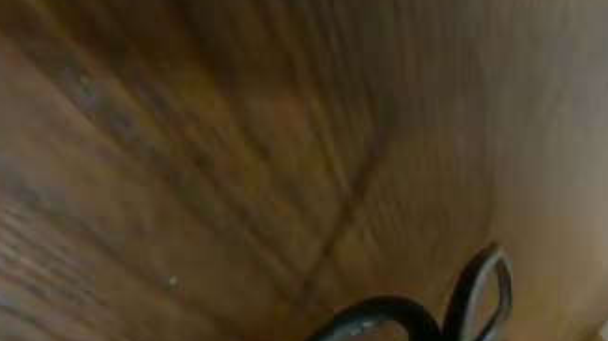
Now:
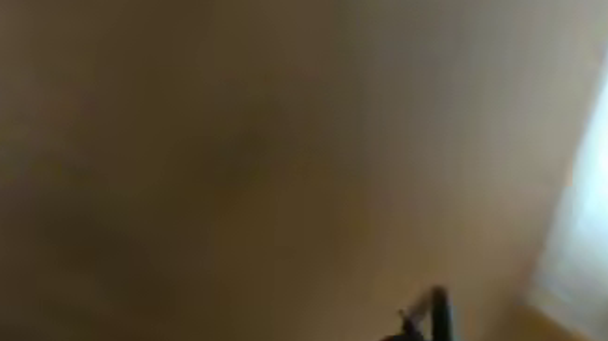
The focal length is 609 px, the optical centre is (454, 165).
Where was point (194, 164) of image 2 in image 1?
[446, 141]
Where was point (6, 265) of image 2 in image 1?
[296, 209]
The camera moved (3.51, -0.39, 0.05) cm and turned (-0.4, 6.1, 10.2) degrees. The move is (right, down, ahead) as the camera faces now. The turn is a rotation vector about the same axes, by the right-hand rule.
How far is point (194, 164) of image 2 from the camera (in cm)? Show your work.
Match in image 1: (446, 141)
Lens distortion: small
Without the rotation = (446, 141) rotated by (0.4, -6.1, -10.2) degrees = (377, 144)
Parallax in x = 377 - 194 = 183 px
Pixels from centre = 377 - 454 = -77 px
Depth = (focal length * move right - pixels from centre * move ahead) / parallax = (609 * 3.51 - (-77) * 0.05) / 183 = (2137.59 - (-3.85)) / 183 = 2141.44 / 183 = 11.7 cm
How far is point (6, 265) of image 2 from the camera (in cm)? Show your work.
Match in image 1: (296, 209)
Lens distortion: small
Without the rotation = (296, 209) rotated by (0.4, -6.1, -10.2) degrees = (235, 240)
Parallax in x = 235 - 6 = 229 px
Pixels from centre = 235 - 454 = -219 px
Depth = (focal length * move right - pixels from centre * move ahead) / parallax = (609 * 3.51 - (-219) * 0.05) / 229 = (2137.59 - (-10.95)) / 229 = 2148.54 / 229 = 9.4 cm
